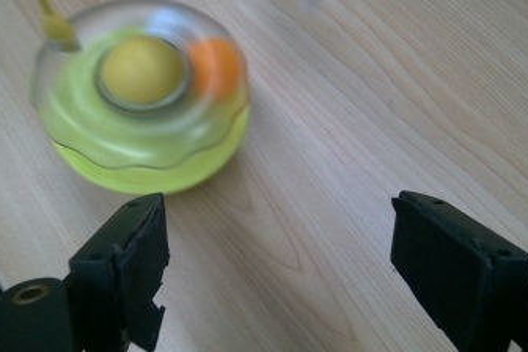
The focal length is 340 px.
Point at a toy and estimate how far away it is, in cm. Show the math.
Pixel: (142, 118)
Edge pixels: (32, 97), (247, 97)
Span in pixels = 247 - 32 = 215 px
Real span ~ 8.6 cm
Depth = focal length * real span / span in pixels = 340 * 8.6 / 215 = 13.6 cm
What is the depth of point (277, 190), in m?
0.180
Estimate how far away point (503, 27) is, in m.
0.213
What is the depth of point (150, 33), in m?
0.140
